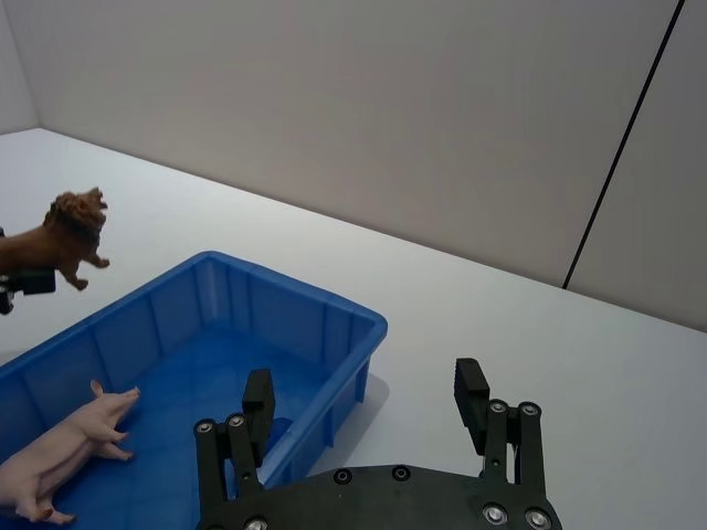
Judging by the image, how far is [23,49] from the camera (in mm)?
764

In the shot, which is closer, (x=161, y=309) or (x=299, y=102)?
(x=161, y=309)

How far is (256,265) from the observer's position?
36.5cm

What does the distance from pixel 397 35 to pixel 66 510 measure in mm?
497

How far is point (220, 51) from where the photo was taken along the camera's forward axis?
1.900 ft

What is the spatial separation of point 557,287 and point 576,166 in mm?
141

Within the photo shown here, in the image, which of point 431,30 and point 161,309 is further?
point 431,30

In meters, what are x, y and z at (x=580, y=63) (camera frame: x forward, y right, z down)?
(0.402, 0.214, -0.189)

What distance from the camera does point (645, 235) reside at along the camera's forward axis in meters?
0.441

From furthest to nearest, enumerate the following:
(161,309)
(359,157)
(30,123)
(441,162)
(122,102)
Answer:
1. (30,123)
2. (122,102)
3. (359,157)
4. (441,162)
5. (161,309)

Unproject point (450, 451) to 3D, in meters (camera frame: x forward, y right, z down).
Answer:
(0.308, 0.070, 0.132)

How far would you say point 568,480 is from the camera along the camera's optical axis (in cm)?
29.6

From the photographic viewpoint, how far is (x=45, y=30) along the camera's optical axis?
715mm

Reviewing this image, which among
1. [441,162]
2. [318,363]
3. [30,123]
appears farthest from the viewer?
[30,123]

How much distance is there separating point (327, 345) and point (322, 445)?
84mm

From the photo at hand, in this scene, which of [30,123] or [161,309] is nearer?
[161,309]

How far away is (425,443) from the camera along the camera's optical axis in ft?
1.021

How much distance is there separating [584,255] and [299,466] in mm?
386

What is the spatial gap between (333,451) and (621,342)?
12.24 inches

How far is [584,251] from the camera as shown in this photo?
0.477 m

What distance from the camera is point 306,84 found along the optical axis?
0.544 metres

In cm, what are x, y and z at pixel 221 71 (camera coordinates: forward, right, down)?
(59.3, -17.8, -26.7)

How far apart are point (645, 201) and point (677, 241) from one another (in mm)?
51
